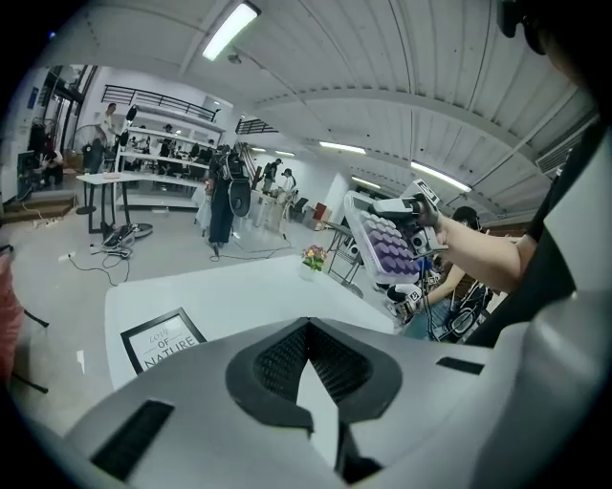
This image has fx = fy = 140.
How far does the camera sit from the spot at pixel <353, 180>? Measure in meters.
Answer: ~4.520 m
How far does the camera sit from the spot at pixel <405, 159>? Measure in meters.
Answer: ~2.817 m
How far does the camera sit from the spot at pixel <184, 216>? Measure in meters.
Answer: ~2.378 m
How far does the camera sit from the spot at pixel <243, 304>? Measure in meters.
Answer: ~0.399 m
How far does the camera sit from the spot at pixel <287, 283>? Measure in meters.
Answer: ~0.575 m
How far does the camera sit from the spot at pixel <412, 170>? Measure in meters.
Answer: ~2.937 m
